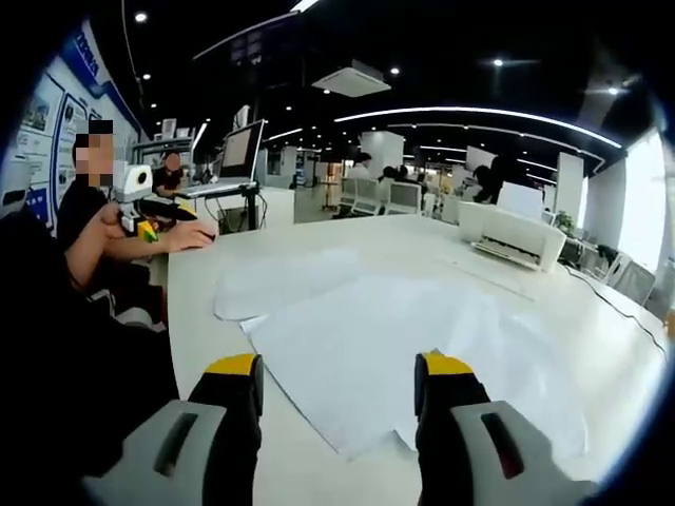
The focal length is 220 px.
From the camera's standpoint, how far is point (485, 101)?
253.0cm

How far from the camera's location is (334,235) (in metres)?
0.660

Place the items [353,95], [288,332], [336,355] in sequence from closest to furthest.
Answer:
[336,355] < [288,332] < [353,95]

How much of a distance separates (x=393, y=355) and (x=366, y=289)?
0.152 metres

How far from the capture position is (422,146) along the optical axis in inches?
199.34

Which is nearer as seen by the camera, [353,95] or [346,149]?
[353,95]

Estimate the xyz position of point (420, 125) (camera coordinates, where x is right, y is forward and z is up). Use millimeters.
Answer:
(2144, 4805, 3410)

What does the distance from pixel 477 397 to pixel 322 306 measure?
262 mm

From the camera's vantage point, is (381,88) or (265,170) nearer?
(381,88)

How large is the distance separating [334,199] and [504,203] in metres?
4.673

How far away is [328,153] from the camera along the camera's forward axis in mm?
4921

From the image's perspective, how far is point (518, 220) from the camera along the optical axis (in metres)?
0.547

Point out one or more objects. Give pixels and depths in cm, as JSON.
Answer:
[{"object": "printer", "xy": [506, 237], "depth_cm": 61.4}]

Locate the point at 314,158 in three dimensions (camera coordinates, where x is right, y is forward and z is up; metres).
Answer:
(-0.568, 5.002, 2.366)

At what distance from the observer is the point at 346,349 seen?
9.08 inches

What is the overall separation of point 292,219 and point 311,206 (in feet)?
10.014

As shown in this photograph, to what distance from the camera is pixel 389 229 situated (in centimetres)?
79.8

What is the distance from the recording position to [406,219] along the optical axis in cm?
100.9
